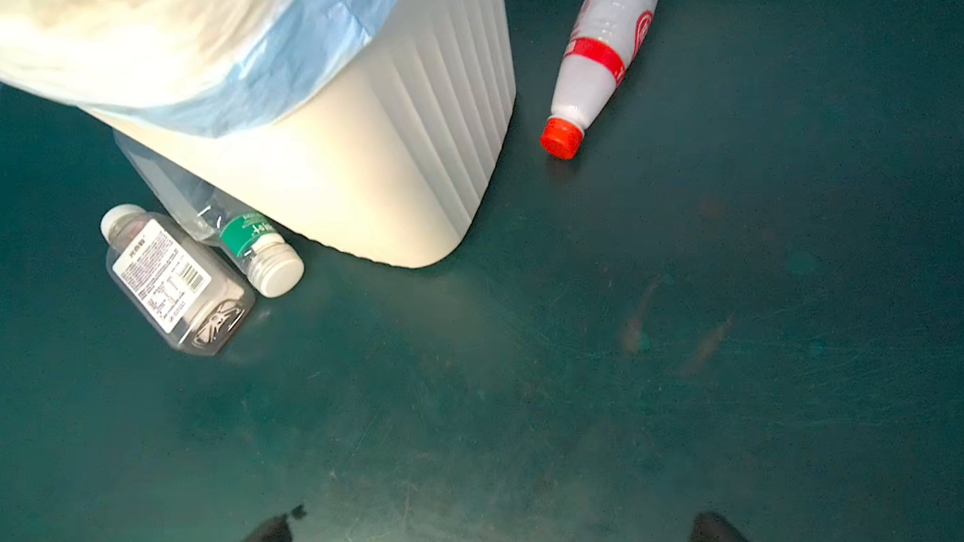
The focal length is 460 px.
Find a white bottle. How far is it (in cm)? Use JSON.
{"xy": [610, 23], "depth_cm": 34.1}
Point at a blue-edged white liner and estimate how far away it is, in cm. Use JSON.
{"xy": [73, 9], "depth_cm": 11.2}
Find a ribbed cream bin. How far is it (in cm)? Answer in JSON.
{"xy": [391, 150], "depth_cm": 22.5}
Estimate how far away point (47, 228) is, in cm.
48.1
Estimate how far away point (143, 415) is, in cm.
39.2
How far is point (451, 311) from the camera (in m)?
0.357
